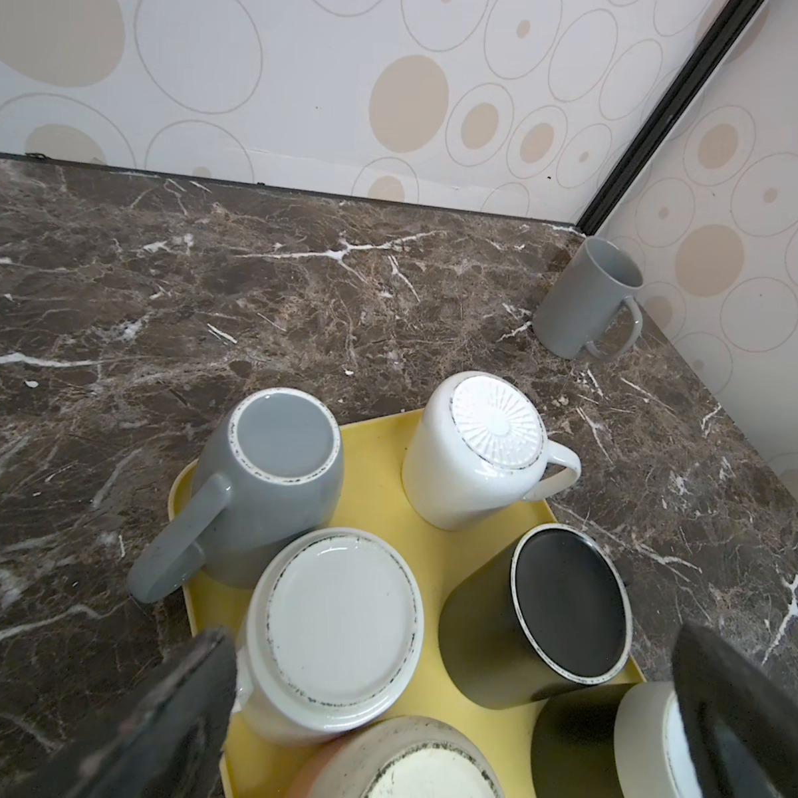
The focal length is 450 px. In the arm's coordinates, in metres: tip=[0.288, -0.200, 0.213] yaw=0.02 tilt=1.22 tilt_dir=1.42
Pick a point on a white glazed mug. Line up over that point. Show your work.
White glazed mug: pixel (482, 450)
Where the gripper would land: (320, 740)
Offset right in the picture ≈ 0.072 m
Offset up in the picture ≈ 0.143 m
Picture right, in the arm's axes = (cos(yaw), sin(yaw)) = (cos(0.02), sin(0.02)) = (1.000, 0.020)
Picture up, in the arm's axes = (-sin(yaw), cos(yaw)) = (-0.020, 1.000)
Move = offset right × picture right + offset up × picture up = 0.072 × (1.000, 0.020) + 0.143 × (-0.020, 1.000) = (0.069, 0.144) m
Target = tip + move = (0.288, -0.200) + (0.069, 0.144) = (0.357, -0.056) m
Length of the move = √(0.069² + 0.144²) = 0.160 m
Lined up before moving (within 0.02 m)? 0.160 ≥ 0.02, so no
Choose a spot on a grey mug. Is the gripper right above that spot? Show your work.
Grey mug: pixel (597, 286)
Where the gripper would land: (320, 740)
Offset right in the picture ≈ 0.217 m
Offset up in the picture ≈ 0.374 m
Picture right, in the arm's axes = (cos(yaw), sin(yaw)) = (cos(0.02), sin(0.02)) = (1.000, 0.020)
Picture up, in the arm's axes = (-sin(yaw), cos(yaw)) = (-0.020, 1.000)
Move = offset right × picture right + offset up × picture up = 0.217 × (1.000, 0.020) + 0.374 × (-0.020, 1.000) = (0.210, 0.378) m
Target = tip + move = (0.288, -0.200) + (0.210, 0.378) = (0.498, 0.178) m
Length of the move = √(0.210² + 0.378²) = 0.432 m
Lined up (within 0.02 m)? 0.432 ≥ 0.02, so no
